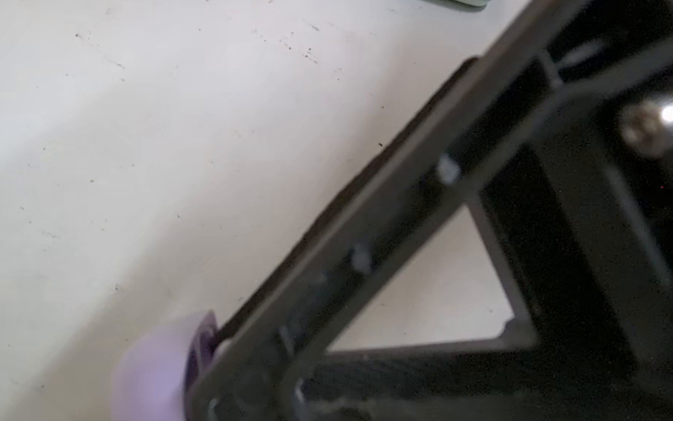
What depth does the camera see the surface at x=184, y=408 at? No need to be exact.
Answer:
7 cm
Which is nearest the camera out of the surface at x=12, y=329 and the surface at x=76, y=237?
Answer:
The surface at x=12, y=329
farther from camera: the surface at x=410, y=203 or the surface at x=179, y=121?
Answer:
The surface at x=179, y=121
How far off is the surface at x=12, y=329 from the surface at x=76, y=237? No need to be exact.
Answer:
5 cm
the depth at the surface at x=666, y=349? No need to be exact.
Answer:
7 cm
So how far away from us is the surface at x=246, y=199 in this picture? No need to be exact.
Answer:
26 cm
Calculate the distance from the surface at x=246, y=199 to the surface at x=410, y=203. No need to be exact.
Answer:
21 cm
